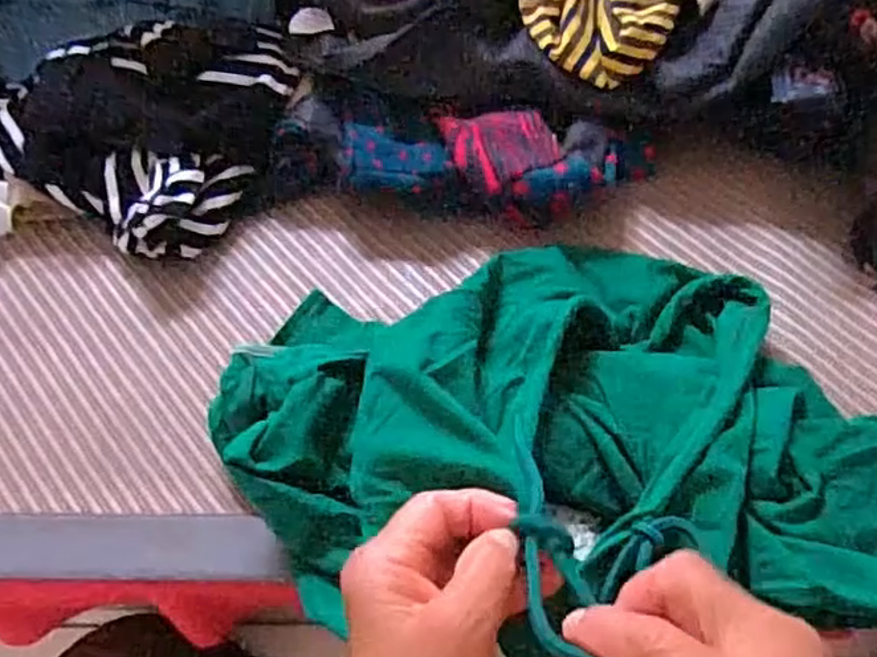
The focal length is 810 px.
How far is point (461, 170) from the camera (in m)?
0.56
